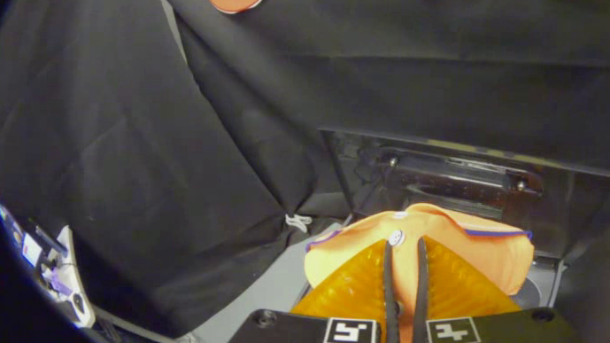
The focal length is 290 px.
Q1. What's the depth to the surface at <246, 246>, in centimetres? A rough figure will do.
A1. Approximately 134cm.

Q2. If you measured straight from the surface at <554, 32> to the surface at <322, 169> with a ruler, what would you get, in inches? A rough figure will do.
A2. Estimated: 38in.

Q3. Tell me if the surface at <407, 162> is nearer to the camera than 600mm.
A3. yes

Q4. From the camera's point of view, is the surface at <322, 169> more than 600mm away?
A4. yes

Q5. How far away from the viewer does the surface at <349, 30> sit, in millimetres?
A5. Approximately 542mm.

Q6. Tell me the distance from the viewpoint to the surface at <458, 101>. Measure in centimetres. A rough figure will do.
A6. I'd say 54cm.

